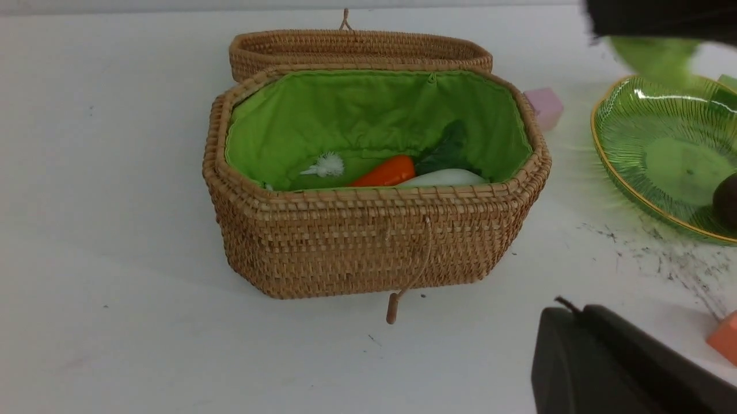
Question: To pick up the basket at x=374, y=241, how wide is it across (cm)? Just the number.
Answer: 26

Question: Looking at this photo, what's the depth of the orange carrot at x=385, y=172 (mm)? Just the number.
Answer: 487

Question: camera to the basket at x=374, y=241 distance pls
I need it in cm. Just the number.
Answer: 37

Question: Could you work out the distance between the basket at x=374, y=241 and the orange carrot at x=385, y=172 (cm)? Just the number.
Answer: 13

